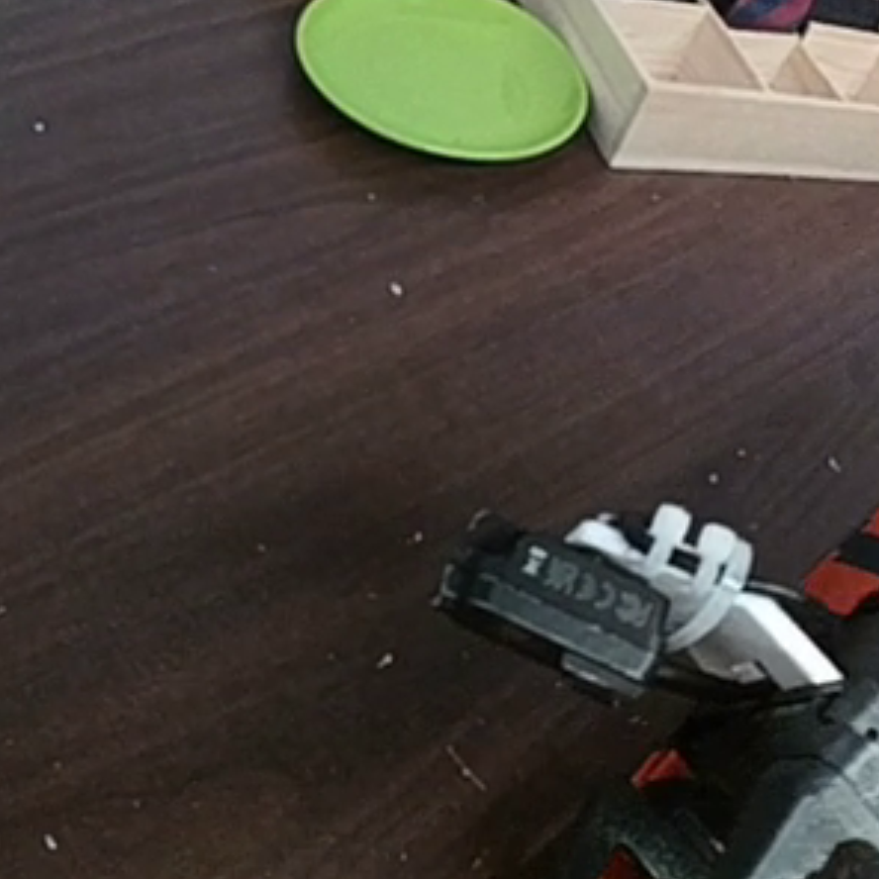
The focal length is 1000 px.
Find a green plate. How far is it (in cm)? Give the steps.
Pixel: (435, 66)
Endpoints: (297, 26), (582, 107)
Span in the image = √((582 - 297)² + (107 - 26)²) = 296 px
Physical span ≈ 15.0 cm
Depth = focal length × physical span / span in the image = 1000 × 15.0 / 296 = 50.7 cm
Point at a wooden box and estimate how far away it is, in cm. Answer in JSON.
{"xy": [693, 96], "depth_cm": 45.9}
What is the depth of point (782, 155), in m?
0.511
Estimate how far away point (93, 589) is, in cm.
31.3
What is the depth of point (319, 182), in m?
0.439
